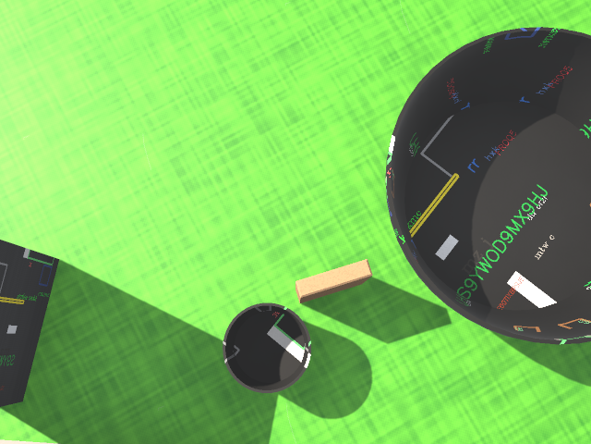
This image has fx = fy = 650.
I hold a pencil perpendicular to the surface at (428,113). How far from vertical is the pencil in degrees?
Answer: 69
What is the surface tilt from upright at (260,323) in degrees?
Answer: 90
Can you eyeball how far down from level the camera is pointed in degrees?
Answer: 80
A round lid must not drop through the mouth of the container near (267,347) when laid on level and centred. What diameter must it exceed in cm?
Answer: 3.9
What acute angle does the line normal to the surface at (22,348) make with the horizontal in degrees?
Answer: 0
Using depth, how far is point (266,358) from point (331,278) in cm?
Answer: 6.5
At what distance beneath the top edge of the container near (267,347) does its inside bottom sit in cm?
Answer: 2.8
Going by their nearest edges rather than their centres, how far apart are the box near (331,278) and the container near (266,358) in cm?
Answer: 0.6
